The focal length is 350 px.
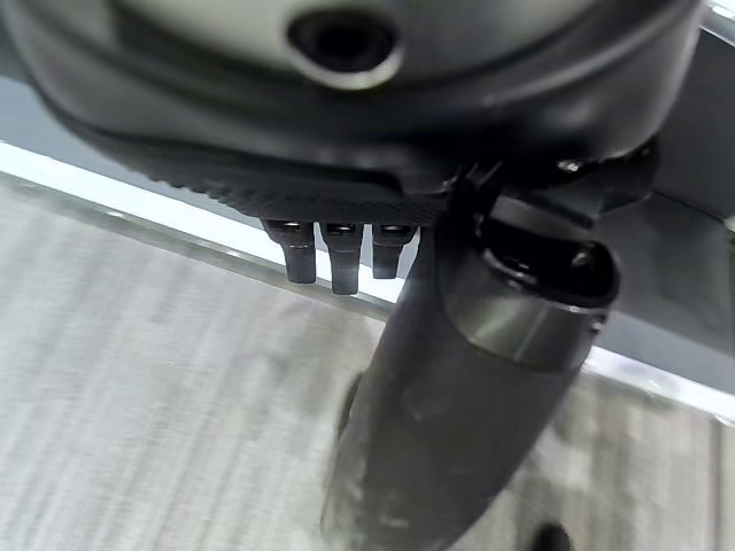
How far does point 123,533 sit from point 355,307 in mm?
427

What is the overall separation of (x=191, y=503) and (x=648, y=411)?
74.8 cm

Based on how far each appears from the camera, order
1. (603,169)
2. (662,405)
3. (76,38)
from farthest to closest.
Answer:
1. (662,405)
2. (603,169)
3. (76,38)

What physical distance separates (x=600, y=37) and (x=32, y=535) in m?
0.697

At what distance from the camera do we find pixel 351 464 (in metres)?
0.097

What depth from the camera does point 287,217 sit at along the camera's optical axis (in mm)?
82

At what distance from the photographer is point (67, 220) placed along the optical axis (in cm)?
52.3

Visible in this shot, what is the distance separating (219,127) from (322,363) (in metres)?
0.511

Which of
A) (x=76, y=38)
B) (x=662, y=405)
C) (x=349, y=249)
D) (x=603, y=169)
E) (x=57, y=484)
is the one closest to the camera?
(x=76, y=38)

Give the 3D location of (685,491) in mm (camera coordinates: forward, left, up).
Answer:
(584, -514, -343)

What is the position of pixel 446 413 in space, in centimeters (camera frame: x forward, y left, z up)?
(6.8, -1.2, -2.4)

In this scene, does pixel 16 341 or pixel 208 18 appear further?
pixel 16 341

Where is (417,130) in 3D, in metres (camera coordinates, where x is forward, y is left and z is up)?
(0.049, -0.005, 0.022)

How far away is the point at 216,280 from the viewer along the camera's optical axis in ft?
1.766

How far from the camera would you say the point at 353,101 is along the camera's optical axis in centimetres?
4.6

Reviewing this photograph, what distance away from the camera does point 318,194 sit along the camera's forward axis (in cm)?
6.5

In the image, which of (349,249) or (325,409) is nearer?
(349,249)

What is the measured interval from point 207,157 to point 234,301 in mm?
524

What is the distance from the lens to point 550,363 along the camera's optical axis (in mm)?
54

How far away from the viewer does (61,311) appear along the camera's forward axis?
49.4 centimetres

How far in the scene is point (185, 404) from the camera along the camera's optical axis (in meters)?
0.494

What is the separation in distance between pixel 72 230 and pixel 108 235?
5.1cm

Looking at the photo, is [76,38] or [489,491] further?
[489,491]
